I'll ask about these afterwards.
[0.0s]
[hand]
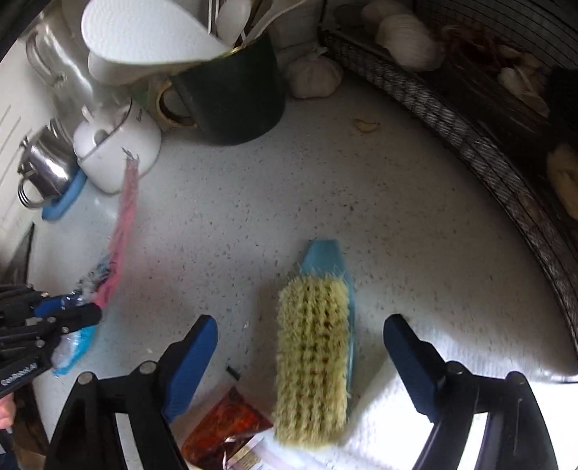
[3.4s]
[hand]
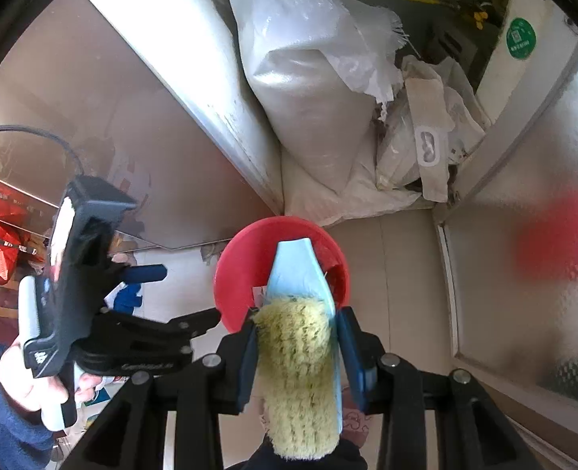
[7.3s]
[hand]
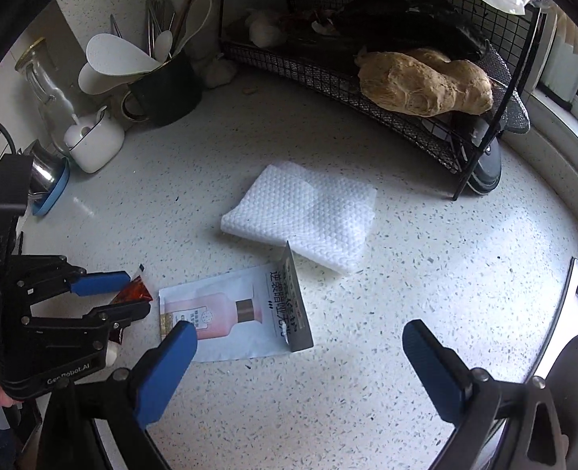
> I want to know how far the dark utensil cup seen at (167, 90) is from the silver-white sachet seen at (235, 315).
about 28.0 cm
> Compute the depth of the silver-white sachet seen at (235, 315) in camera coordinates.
about 15.2 cm
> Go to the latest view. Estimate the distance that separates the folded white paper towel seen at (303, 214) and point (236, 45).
about 28.1 cm
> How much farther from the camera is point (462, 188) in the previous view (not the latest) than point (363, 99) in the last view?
15.5 cm
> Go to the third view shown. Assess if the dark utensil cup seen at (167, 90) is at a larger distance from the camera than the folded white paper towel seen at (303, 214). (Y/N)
Y
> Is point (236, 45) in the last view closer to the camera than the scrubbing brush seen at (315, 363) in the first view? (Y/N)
N
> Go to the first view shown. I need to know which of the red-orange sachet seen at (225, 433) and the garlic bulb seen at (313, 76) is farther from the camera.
the garlic bulb
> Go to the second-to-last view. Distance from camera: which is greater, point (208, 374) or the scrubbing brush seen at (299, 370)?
the scrubbing brush seen at (299, 370)
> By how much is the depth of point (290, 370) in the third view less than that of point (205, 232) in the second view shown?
43.8 cm
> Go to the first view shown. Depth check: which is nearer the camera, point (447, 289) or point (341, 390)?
point (341, 390)
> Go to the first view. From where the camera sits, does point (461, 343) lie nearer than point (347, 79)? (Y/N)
Y
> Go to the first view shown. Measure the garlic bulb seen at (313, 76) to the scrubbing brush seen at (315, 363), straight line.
about 22.1 cm
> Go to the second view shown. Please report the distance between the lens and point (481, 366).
about 27.1 cm
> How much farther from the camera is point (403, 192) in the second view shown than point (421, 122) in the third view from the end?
29.5 cm
